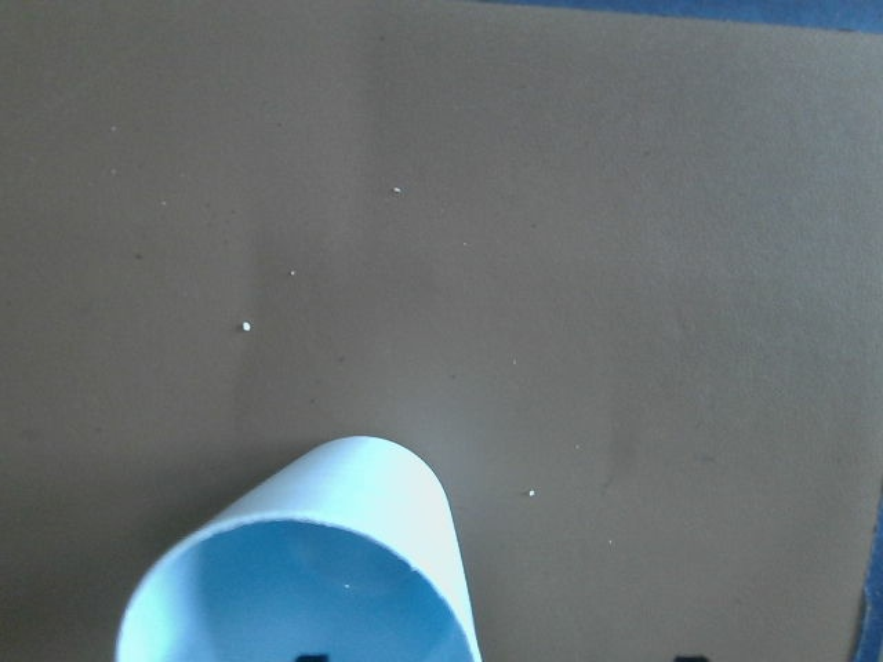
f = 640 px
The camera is 20.2 cm above the table.
